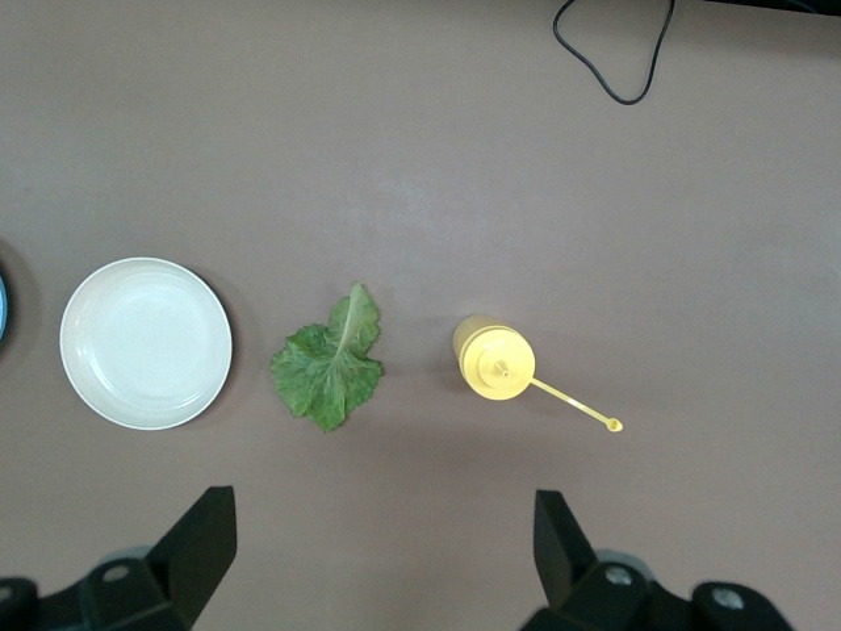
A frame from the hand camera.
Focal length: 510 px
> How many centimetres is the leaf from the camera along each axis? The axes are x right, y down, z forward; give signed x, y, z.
(-11.3, 6.5, 58.4)
